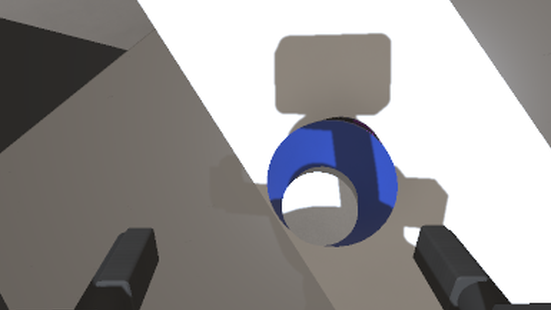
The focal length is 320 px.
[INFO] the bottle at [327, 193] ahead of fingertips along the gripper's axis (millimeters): 9
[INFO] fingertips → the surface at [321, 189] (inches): 1.0
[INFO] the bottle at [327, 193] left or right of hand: right
